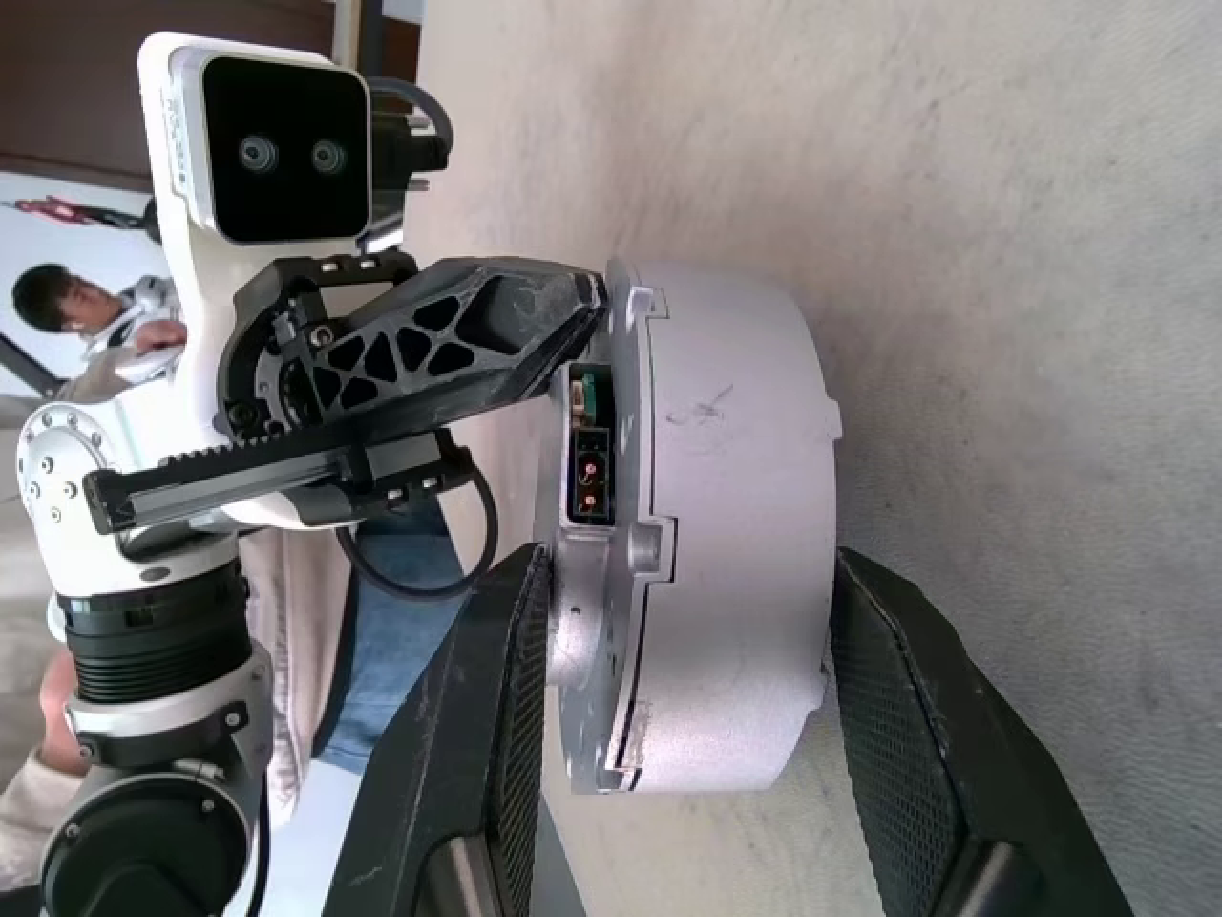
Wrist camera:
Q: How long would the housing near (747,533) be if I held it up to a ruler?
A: Best guess, 66 millimetres.
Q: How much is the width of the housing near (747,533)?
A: 35 millimetres or so.
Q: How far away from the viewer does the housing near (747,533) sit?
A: 84 millimetres, roughly.
